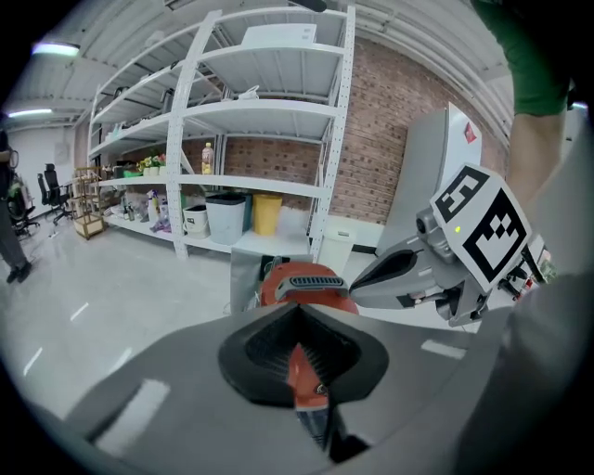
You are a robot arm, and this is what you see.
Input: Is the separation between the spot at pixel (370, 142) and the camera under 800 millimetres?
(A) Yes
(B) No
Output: (B)
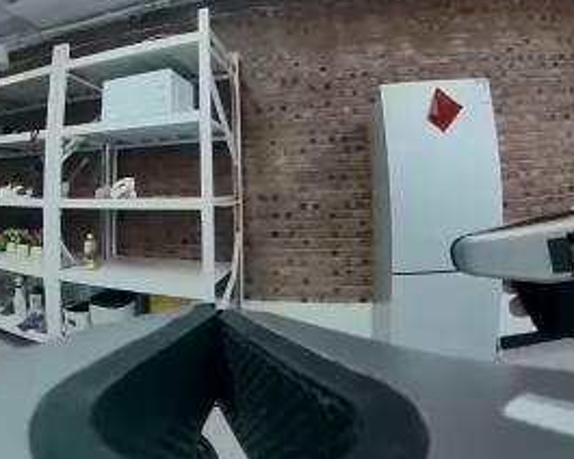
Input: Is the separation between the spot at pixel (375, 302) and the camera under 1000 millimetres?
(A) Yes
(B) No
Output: (B)
